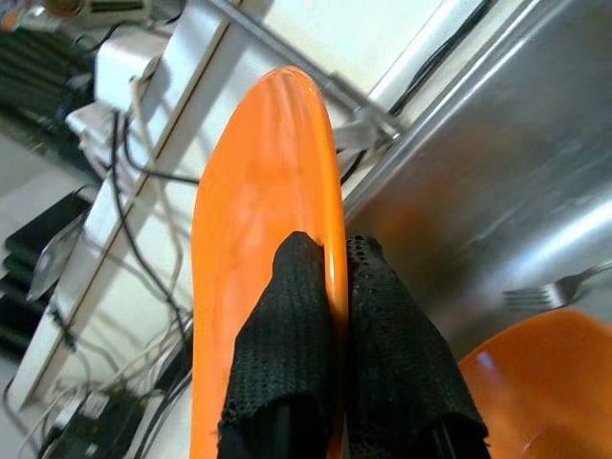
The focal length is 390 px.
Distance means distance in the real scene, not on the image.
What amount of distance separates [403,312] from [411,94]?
362 mm

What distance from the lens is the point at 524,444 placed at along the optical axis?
0.263 meters

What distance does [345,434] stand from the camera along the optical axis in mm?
64

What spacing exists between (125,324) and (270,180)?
0.581m

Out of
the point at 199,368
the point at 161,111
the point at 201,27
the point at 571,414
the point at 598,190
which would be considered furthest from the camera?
the point at 161,111

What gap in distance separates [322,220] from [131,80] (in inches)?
14.38

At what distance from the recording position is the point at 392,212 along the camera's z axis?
35.9 cm

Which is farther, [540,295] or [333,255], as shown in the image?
[540,295]

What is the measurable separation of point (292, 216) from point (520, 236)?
28.6 centimetres

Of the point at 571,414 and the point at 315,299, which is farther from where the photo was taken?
the point at 571,414

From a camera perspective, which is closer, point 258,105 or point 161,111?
point 258,105

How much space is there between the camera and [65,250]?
0.497 meters

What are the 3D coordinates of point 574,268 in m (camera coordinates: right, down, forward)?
(0.236, 0.038, 0.329)

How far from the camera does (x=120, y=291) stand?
0.587m

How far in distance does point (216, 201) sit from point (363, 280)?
155 millimetres

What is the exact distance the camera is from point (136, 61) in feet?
1.189

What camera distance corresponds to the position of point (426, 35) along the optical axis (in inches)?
14.52

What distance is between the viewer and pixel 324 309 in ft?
0.219

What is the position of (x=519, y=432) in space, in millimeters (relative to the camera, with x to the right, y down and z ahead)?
(152, 146, 265)

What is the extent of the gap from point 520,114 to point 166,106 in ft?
1.099

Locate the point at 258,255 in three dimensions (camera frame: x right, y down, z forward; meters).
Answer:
(-0.021, 0.014, 0.177)

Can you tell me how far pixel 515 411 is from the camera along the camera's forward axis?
26.9cm

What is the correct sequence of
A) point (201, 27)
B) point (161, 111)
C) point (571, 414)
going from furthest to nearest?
1. point (161, 111)
2. point (201, 27)
3. point (571, 414)
